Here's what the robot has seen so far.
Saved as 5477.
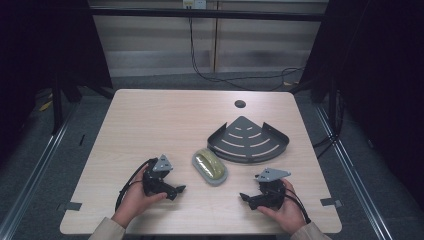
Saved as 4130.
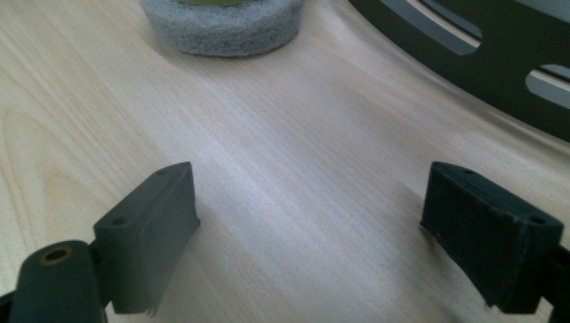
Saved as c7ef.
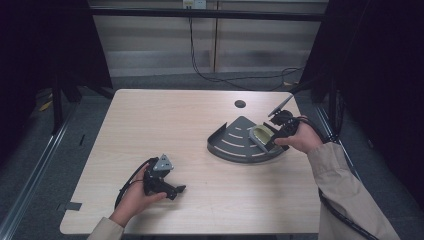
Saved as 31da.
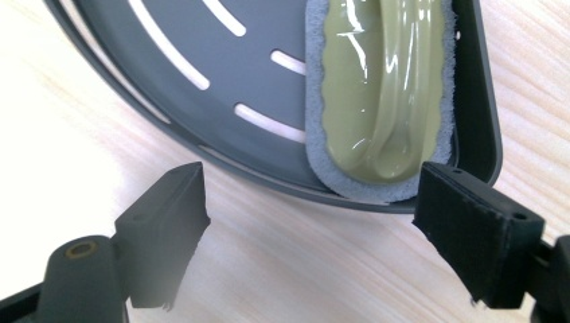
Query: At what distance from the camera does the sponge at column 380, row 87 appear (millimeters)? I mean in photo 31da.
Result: 142 millimeters.
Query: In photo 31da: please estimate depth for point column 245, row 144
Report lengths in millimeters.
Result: Its depth is about 186 millimeters.
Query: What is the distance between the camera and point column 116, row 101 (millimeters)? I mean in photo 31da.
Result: About 189 millimeters from the camera.
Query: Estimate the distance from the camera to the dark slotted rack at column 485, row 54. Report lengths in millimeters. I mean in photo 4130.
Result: 113 millimeters from the camera.
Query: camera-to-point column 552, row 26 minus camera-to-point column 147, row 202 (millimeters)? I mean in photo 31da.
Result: About 105 millimeters further away.
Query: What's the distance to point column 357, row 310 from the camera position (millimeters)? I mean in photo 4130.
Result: Roughly 89 millimeters.
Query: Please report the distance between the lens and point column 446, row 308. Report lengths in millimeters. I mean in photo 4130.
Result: The camera is 89 millimeters from point column 446, row 308.
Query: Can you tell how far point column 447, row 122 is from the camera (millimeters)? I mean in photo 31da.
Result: I'd say 159 millimeters.
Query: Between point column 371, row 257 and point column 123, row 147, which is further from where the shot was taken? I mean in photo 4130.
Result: The more distant is point column 123, row 147.
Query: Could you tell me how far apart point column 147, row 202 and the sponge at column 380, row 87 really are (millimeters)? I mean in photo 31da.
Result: roughly 115 millimeters
